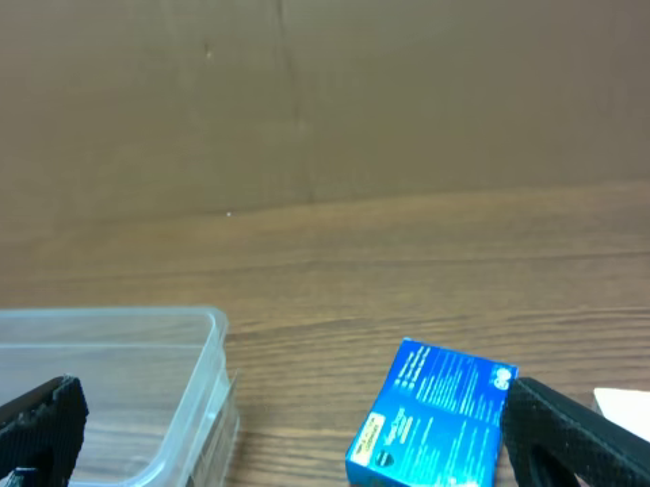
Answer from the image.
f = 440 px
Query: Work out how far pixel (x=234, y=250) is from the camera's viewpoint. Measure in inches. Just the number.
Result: 22.1
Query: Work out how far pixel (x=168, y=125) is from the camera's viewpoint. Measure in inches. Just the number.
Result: 23.1
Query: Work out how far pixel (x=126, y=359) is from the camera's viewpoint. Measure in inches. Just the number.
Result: 13.2
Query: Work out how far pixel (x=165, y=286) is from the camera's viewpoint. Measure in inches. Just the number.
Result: 20.1
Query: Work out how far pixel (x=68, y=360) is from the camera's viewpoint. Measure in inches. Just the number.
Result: 13.6
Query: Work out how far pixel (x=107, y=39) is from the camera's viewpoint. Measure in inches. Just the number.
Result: 20.9
